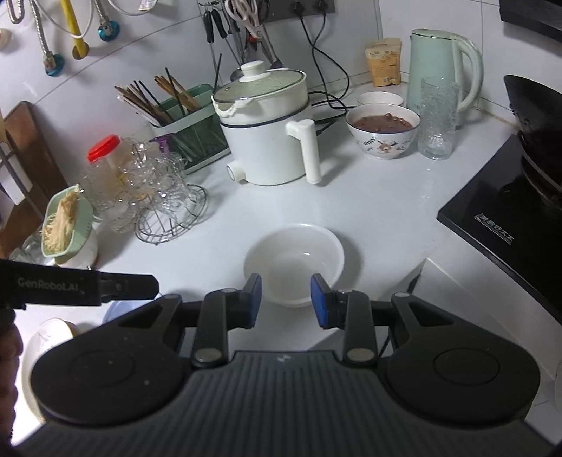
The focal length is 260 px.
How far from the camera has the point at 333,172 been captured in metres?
0.48

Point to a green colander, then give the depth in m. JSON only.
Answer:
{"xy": [66, 221], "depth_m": 0.334}

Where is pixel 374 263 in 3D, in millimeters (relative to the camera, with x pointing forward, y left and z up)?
(325, -119, -63)

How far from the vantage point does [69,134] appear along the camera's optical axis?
45.3cm

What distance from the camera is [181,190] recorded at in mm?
403

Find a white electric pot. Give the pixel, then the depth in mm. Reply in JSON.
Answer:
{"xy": [266, 130], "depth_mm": 399}

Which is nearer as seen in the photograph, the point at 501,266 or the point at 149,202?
the point at 501,266

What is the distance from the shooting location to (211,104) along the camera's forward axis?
0.52 m

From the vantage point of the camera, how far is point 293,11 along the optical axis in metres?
0.56

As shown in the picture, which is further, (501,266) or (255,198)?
(255,198)

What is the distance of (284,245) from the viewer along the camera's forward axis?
349mm

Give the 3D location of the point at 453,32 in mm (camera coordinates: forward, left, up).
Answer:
(512, -506, 547)

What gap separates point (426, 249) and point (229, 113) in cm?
36.1

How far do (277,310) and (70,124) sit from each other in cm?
63.0

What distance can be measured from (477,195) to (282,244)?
1.096ft

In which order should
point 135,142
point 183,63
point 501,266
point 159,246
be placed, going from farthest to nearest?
point 183,63 > point 135,142 > point 159,246 > point 501,266

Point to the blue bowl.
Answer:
(114, 311)

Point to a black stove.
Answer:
[509, 207]

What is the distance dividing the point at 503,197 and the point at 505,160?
0.15 metres

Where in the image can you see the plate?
[45,337]

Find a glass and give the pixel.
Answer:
[437, 119]

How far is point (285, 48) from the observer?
0.63 metres

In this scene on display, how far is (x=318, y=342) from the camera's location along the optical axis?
0.872ft
